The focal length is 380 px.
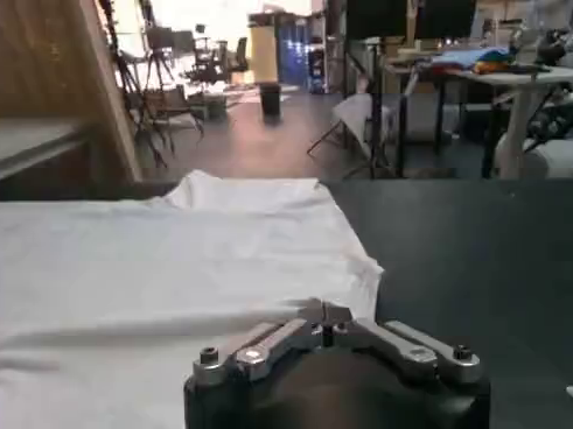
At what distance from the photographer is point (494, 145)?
6.910 ft

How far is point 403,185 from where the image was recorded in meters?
0.471

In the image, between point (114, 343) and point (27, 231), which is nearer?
point (114, 343)

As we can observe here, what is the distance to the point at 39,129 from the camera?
1.044 meters

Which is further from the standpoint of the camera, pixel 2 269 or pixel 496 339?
pixel 2 269

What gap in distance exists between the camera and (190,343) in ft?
0.846

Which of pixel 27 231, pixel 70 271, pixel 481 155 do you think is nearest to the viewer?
pixel 70 271

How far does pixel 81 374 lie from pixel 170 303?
74 mm

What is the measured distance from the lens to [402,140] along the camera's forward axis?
6.830 feet

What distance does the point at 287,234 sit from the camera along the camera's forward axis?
0.377m

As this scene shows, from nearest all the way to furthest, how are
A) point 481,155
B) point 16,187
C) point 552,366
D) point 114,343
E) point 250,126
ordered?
point 552,366 → point 114,343 → point 16,187 → point 481,155 → point 250,126

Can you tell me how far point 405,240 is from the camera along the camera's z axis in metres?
0.355

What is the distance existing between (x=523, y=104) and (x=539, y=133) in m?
0.419

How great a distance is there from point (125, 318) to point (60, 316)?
53 millimetres

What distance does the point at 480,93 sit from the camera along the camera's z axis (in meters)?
3.449

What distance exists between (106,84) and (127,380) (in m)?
0.962

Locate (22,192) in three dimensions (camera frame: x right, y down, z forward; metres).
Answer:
(-0.371, -0.030, 0.550)

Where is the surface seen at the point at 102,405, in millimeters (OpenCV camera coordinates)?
(-105, 108, 218)

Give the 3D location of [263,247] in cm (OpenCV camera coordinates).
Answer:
(-2.1, 3.1, 35.7)

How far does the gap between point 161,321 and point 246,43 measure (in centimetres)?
639.8

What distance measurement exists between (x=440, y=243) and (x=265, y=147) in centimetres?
343.4

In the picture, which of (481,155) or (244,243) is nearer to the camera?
(244,243)

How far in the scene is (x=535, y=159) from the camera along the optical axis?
2.278 m
